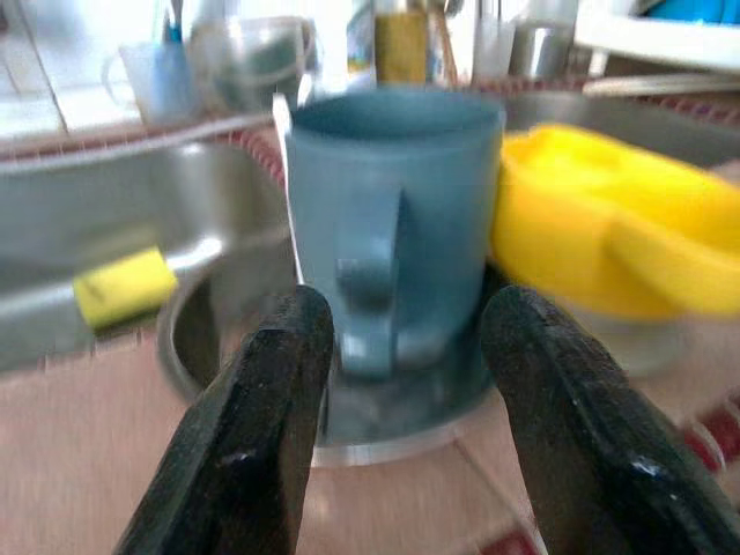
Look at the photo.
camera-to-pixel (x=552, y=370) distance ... 0.071 meters
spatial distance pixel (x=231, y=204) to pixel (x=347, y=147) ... 0.398 meters
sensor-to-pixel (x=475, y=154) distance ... 0.149 meters
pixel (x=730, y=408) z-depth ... 0.175 meters
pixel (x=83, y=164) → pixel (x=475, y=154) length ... 0.442 meters
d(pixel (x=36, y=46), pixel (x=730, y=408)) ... 0.624 meters
